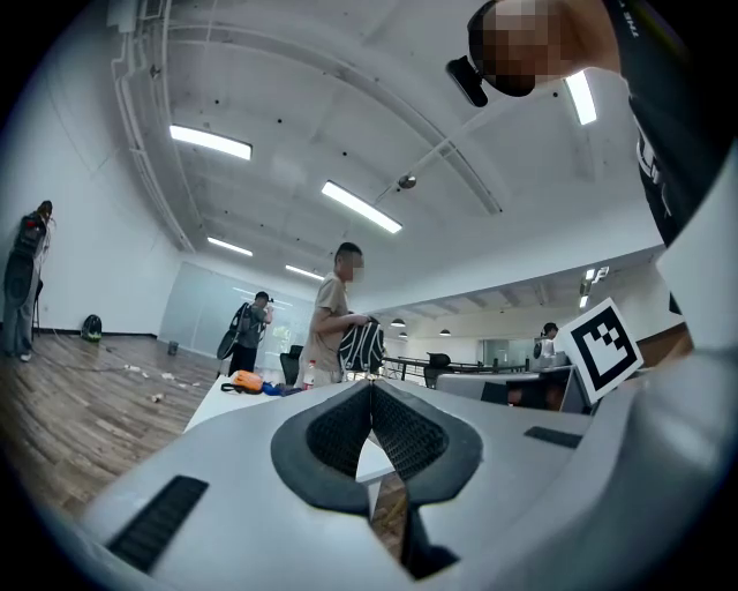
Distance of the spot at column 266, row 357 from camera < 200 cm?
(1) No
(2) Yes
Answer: (1) No
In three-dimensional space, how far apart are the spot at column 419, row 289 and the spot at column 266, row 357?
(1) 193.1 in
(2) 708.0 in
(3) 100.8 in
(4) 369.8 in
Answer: (1) 193.1 in
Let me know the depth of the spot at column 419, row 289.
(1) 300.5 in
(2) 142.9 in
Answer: (2) 142.9 in
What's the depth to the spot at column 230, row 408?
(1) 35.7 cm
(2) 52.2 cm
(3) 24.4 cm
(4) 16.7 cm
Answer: (2) 52.2 cm
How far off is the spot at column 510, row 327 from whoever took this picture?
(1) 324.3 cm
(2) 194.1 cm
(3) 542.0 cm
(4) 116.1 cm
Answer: (3) 542.0 cm
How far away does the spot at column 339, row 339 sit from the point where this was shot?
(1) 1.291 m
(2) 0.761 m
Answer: (1) 1.291 m
